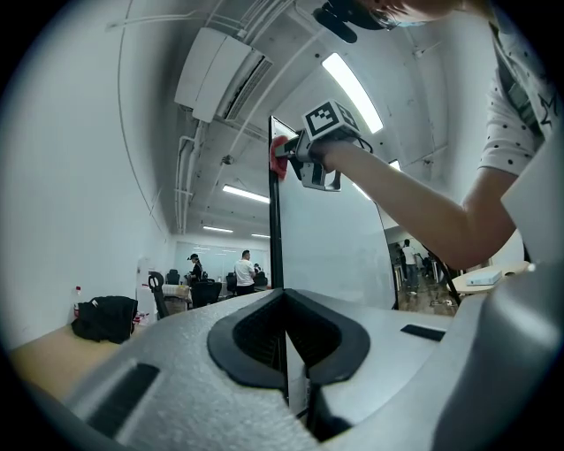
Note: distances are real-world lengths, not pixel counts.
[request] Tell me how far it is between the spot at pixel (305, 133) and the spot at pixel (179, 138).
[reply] ~2.86 metres
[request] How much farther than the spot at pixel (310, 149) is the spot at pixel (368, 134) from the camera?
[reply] The gap is 1.79 metres.
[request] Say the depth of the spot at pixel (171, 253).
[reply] I'd say 4.06 metres.
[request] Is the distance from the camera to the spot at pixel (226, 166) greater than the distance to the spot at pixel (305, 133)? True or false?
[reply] True.
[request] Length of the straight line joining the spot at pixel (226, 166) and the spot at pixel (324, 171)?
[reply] About 3.33 metres.
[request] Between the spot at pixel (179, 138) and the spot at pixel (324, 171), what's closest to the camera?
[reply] The spot at pixel (324, 171) sits closer.
